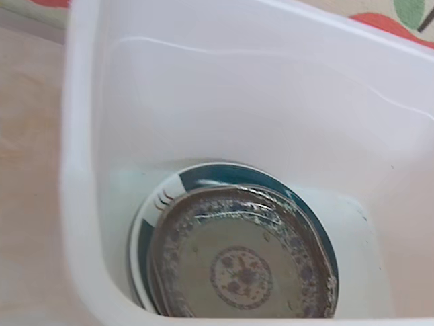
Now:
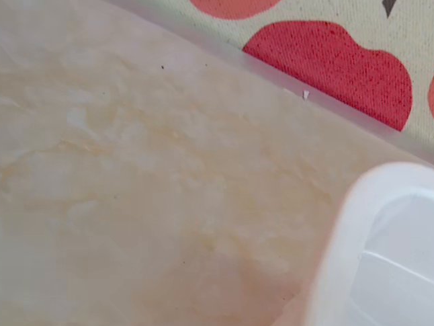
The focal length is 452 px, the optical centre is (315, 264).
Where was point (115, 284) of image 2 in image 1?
[43, 267]
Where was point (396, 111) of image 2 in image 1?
hidden
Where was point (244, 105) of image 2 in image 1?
hidden
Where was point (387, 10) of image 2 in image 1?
hidden
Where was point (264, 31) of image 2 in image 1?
hidden
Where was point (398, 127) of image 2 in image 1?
hidden
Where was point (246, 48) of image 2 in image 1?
hidden
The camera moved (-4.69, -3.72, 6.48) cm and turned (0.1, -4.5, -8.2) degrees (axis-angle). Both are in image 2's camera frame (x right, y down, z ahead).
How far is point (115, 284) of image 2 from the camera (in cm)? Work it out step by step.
Match in image 1: (43, 267)
Lens distortion: small
Without the rotation = (43, 267) rotated by (-0.1, 4.5, 8.2) degrees = (91, 233)
Parallax in y = 233 − 284 = -51 px
Pixels from centre = 233 − 264 = -31 px
Depth = (focal length × move down − pixels from centre × move ahead) ÷ parallax = (452 × (-3.72) − (-31) × 6.48) ÷ (-51) = (-1681.44 − (-200.88)) ÷ (-51) = -1480.56 ÷ (-51) = 29.0 cm
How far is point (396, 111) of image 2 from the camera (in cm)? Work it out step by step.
Match in image 1: hidden, so can't triangulate
Depth ≈ 48.5 cm
